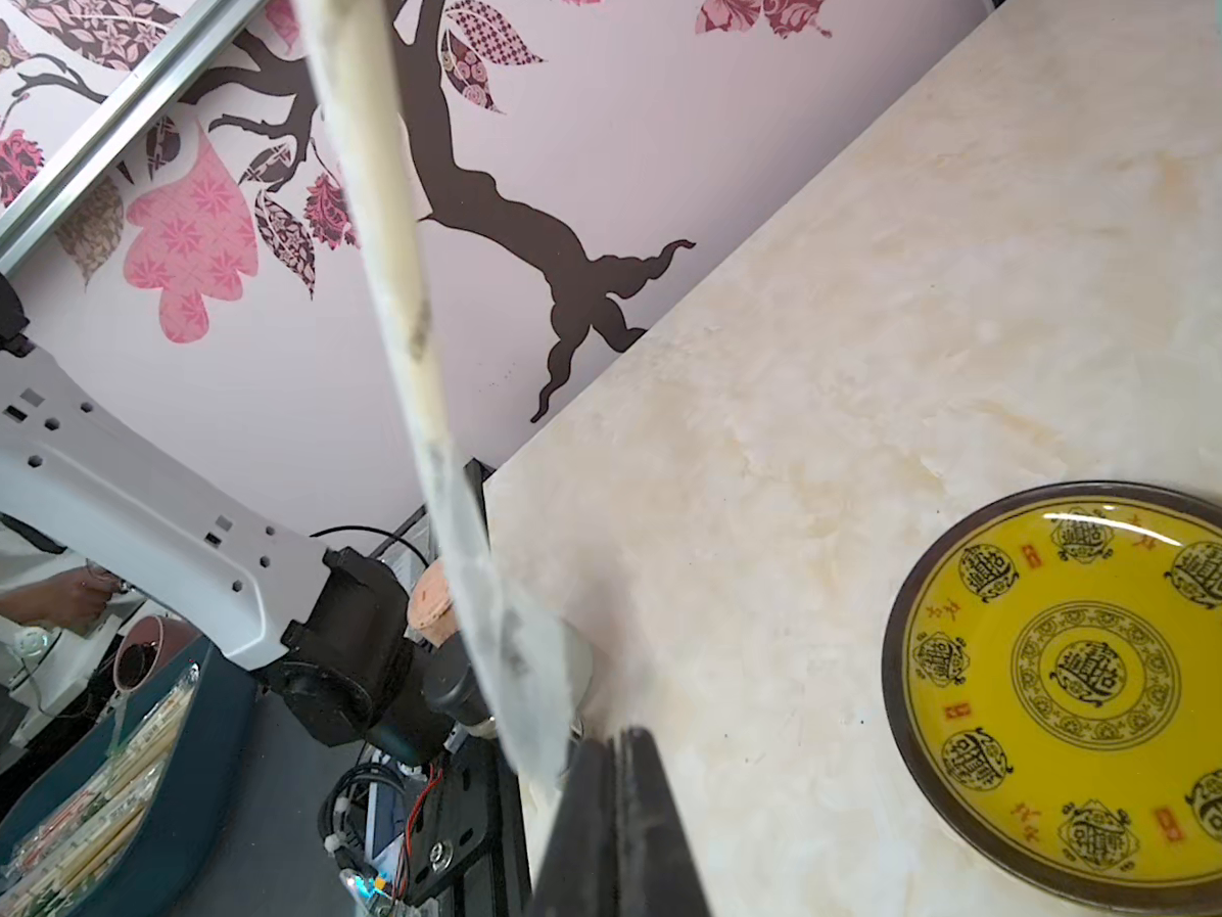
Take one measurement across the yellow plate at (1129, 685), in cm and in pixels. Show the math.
Real span ~ 14.5 cm
Edge pixels: (1065, 896), (1197, 499)
Span in the image = sqrt((1197 - 1065)**2 + (896 - 499)**2) = 418 px
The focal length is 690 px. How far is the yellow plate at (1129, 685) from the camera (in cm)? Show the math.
Depth = focal length * real span / span in the image = 690 * 14.5 / 418 = 23.9 cm
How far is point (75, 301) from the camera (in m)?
0.622
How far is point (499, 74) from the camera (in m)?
0.639
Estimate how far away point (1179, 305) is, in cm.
34.3
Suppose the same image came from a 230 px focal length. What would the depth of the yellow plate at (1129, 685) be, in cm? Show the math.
Depth = focal length * real span / span in the image = 230 * 14.5 / 418 = 8.0 cm
